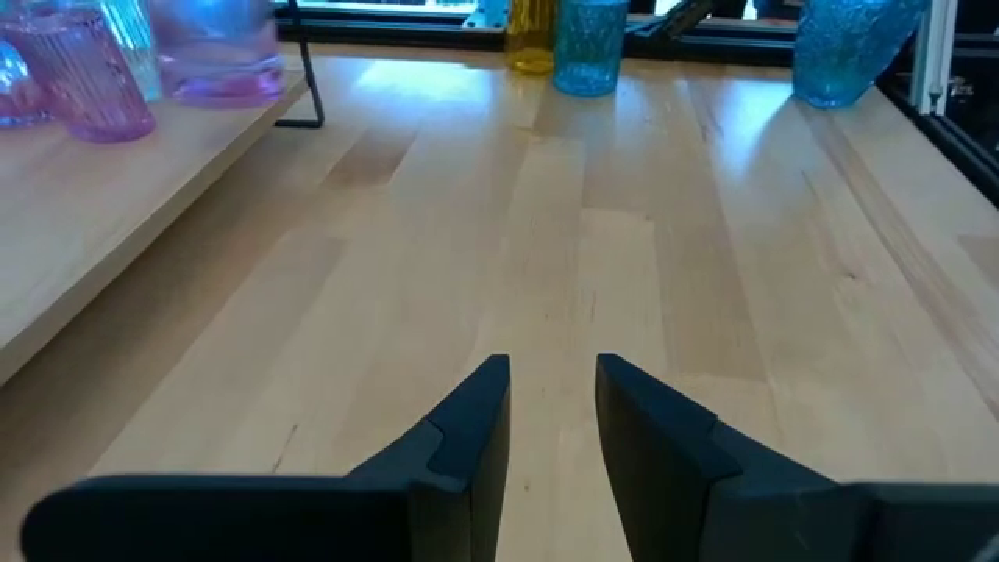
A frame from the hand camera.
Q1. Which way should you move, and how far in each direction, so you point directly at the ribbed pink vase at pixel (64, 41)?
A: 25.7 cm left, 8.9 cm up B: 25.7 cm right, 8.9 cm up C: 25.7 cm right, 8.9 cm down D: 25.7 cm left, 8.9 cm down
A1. A: 25.7 cm left, 8.9 cm up

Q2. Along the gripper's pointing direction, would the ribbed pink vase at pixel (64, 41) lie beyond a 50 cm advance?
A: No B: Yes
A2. A: No

